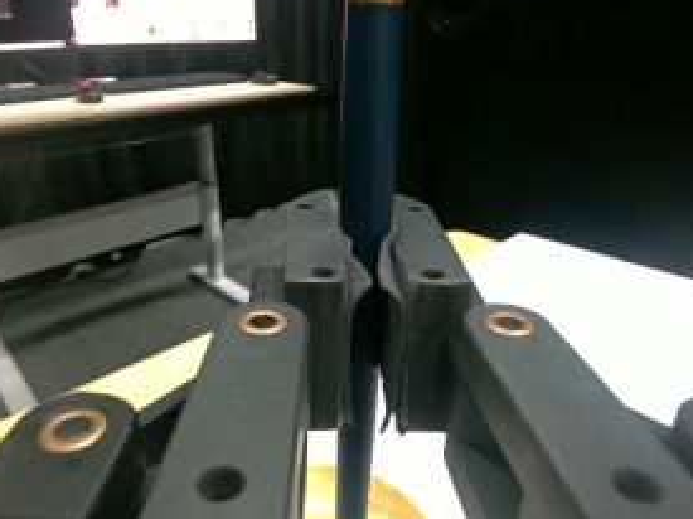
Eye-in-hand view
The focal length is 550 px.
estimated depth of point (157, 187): 74.8 in
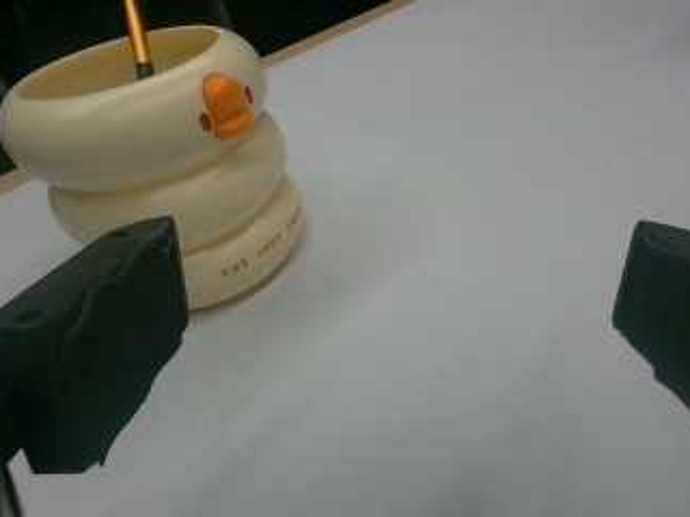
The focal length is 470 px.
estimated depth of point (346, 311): 7.8 in
